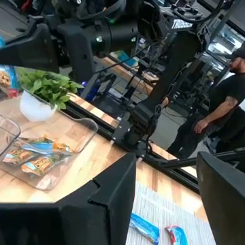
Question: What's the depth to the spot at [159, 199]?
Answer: 599mm

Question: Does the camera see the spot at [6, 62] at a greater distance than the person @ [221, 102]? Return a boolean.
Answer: false

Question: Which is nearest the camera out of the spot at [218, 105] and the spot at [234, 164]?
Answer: the spot at [234, 164]

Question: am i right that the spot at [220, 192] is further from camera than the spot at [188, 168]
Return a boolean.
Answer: false

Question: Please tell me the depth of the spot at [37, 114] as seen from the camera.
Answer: 593mm

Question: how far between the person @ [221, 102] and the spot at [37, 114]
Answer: 1602mm

